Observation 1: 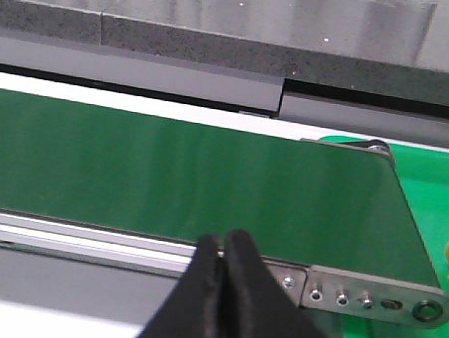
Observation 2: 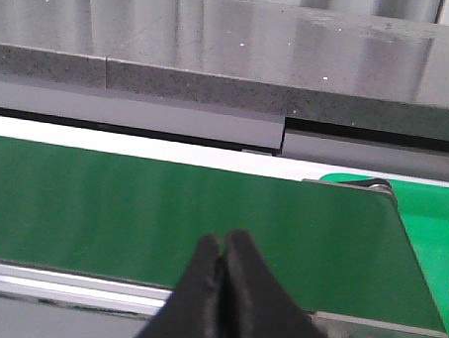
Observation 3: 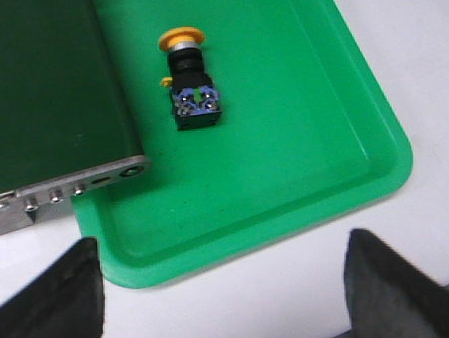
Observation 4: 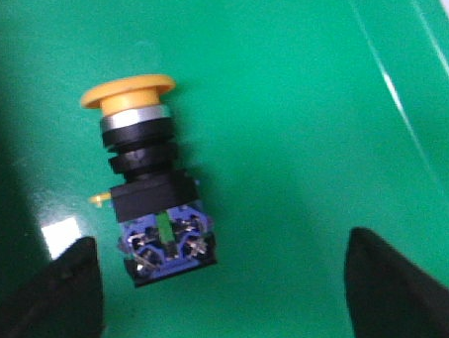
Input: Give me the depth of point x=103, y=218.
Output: About 22 centimetres from the camera.
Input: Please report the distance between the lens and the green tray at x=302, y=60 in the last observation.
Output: It's 24 centimetres away.
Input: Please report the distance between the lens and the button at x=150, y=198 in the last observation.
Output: Close to 19 centimetres.
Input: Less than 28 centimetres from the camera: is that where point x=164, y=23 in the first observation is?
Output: Nope
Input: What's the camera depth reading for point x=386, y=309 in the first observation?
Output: Around 28 centimetres.
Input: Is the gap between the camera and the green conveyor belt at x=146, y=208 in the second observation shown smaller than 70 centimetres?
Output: Yep
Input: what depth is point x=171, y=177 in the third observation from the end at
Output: 40 centimetres, roughly.
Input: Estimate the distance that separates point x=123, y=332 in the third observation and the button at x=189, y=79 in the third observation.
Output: Somewhere around 19 centimetres.
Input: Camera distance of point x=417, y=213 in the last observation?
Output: Somewhere near 24 centimetres.
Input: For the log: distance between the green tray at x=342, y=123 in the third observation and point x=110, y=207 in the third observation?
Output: Approximately 21 centimetres.
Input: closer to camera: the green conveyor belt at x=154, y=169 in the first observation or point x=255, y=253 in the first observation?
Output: Point x=255, y=253 in the first observation is closer.
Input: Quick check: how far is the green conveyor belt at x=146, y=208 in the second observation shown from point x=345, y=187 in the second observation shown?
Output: Just about 17 centimetres.
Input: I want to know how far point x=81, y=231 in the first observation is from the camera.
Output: 28 centimetres, roughly.
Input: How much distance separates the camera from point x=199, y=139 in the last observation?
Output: The camera is 23 centimetres from point x=199, y=139 in the last observation.
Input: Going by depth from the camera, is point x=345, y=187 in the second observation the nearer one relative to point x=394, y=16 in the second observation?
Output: Yep
